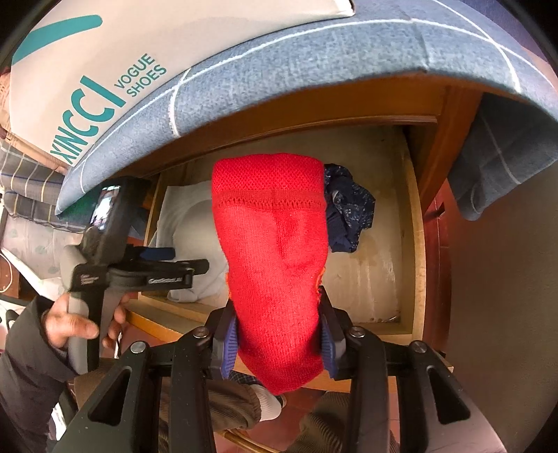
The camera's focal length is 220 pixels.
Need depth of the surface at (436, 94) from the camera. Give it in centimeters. 8.0 centimeters
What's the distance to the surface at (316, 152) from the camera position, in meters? 0.287 meters
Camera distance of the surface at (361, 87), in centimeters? 9.4 centimeters
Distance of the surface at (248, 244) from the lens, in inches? 3.5 inches
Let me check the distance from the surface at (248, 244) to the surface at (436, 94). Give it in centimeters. 13.7 centimeters
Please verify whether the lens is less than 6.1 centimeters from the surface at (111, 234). No
